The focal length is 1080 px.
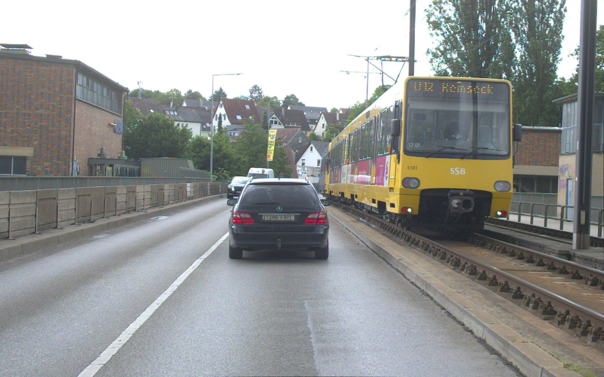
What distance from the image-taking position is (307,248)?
1799 cm

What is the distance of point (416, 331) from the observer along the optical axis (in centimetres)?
1090

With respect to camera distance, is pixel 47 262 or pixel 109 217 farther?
pixel 109 217

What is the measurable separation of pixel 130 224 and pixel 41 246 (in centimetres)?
1055

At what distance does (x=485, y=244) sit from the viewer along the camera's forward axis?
2392cm

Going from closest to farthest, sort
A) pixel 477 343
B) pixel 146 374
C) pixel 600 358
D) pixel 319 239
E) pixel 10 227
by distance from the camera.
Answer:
pixel 146 374, pixel 600 358, pixel 477 343, pixel 319 239, pixel 10 227

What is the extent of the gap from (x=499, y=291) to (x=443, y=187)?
31.1 ft

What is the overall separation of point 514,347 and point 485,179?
14765 mm

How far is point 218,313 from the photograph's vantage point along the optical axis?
12.2 m

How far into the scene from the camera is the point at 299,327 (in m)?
11.0

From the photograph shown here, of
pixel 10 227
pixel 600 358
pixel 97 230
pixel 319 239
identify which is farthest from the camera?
pixel 97 230

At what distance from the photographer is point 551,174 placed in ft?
236

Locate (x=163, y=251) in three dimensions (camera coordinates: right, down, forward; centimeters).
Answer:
(-272, 133, 2144)

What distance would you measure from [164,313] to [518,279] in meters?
6.06

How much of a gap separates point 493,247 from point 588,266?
5.09 meters

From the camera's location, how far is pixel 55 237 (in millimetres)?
22019

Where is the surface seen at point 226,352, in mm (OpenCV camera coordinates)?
(-645, 1468, 9457)

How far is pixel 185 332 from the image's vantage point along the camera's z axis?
1055cm

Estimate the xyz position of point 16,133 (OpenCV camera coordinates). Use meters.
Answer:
(-19.02, -3.45, 72.42)

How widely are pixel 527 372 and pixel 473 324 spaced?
2573 millimetres

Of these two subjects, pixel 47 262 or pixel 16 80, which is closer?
pixel 47 262

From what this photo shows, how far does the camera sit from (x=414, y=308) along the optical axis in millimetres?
12646

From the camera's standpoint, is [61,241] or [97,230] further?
[97,230]
